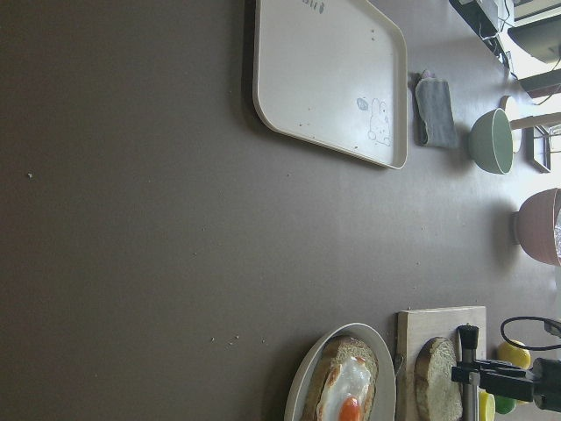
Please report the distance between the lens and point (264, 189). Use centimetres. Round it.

42 cm

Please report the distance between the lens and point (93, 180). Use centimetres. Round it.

29 cm

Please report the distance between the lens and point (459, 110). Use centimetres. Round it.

81 cm

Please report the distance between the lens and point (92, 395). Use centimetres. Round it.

29 cm

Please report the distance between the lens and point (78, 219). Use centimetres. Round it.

29 cm

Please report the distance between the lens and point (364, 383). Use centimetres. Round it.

47 cm

